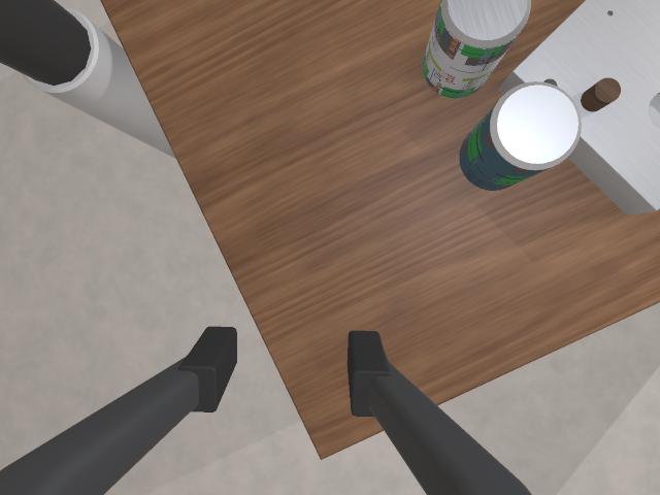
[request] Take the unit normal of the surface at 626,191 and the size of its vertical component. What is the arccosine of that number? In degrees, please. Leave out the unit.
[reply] 90
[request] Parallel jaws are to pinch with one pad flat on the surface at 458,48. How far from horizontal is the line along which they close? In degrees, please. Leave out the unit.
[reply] 0
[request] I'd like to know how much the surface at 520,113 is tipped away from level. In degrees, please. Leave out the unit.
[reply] 0
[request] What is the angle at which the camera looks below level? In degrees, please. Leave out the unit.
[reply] 86
